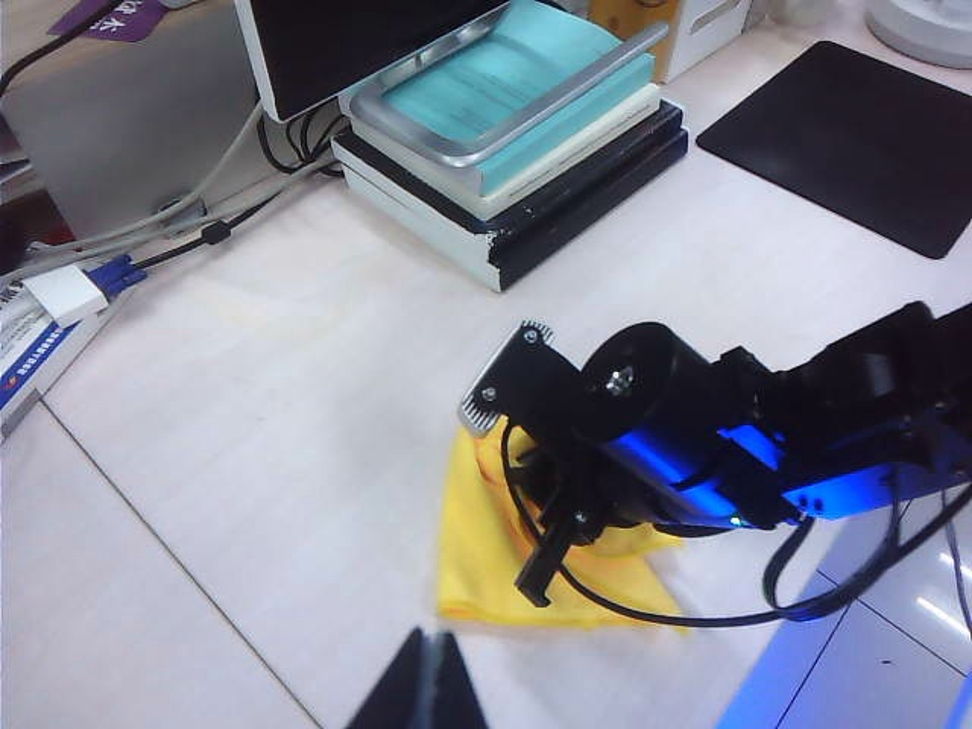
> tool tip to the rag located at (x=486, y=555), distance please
Approximately 36.5 centimetres.
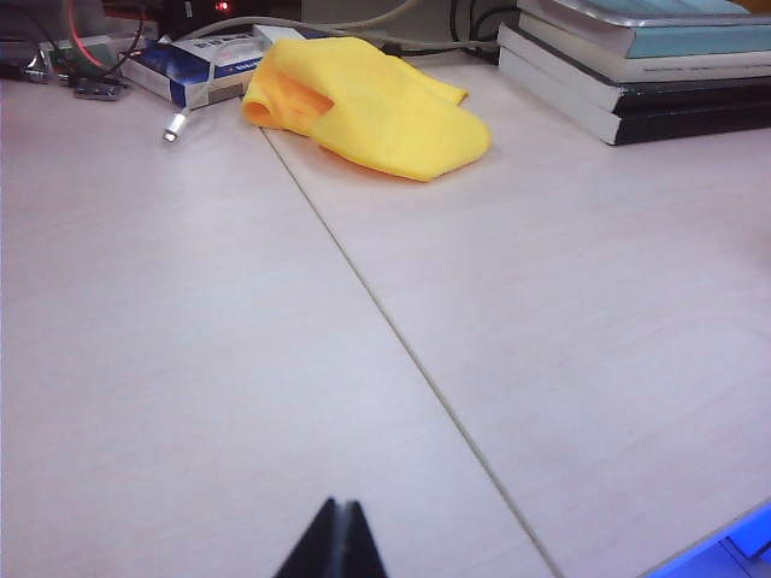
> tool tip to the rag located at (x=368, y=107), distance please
Approximately 39.6 centimetres.
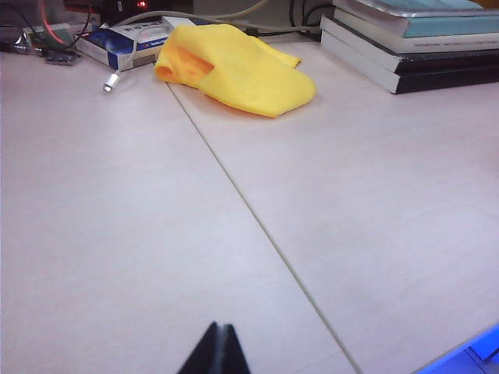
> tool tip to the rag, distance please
Approximately 39.7 centimetres.
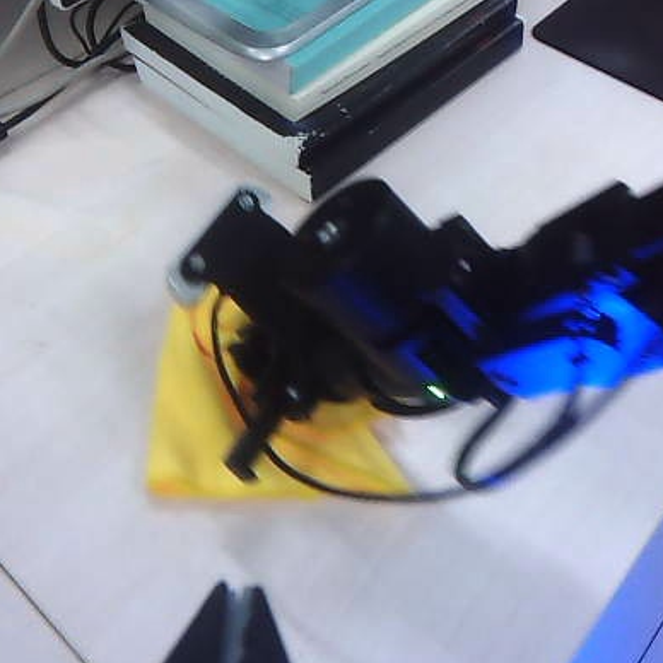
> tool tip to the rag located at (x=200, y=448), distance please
Approximately 37.3 centimetres.
